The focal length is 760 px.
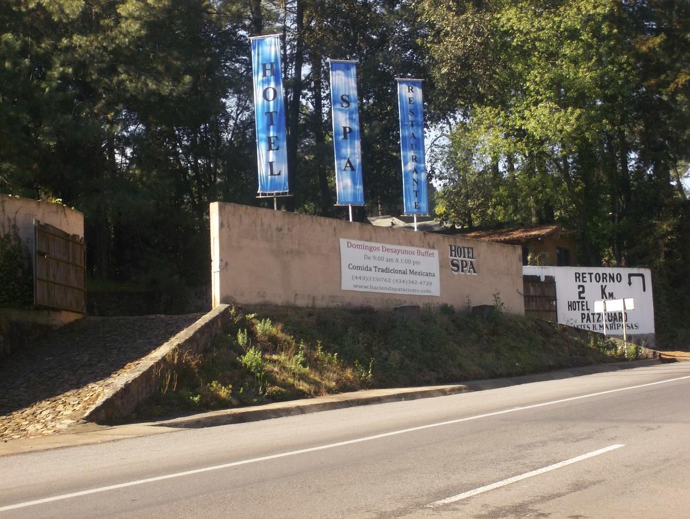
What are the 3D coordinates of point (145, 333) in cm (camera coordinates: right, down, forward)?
(-435, 161, 1655)

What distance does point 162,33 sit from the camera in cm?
3025

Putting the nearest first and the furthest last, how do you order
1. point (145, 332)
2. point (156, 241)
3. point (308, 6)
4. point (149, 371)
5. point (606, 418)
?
point (606, 418), point (149, 371), point (145, 332), point (156, 241), point (308, 6)

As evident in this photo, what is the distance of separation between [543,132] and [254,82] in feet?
59.4

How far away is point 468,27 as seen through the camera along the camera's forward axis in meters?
37.7

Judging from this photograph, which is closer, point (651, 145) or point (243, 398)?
point (243, 398)

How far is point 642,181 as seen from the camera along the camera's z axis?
131ft

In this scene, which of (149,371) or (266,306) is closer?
(149,371)

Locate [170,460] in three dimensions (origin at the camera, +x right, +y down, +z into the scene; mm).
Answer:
(-2032, 2337, 8836)

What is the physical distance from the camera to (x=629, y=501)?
21.7ft

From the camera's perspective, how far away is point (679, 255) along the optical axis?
38906 millimetres

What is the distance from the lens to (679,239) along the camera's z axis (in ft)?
127

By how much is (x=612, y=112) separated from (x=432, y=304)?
65.1 feet

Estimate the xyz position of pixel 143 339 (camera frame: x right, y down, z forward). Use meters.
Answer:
(-4.27, 1.69, 16.06)

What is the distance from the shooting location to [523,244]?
3778 cm

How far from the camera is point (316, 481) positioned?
7.50 metres

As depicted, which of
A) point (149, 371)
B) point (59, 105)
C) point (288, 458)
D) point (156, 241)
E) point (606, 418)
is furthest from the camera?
point (156, 241)

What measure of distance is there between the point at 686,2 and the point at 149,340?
33.0 m

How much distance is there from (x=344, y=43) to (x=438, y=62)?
4.90 meters

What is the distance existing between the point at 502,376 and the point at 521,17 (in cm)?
2176

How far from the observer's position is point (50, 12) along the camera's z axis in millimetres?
28078

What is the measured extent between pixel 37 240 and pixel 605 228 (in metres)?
30.3

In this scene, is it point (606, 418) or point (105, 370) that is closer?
point (606, 418)
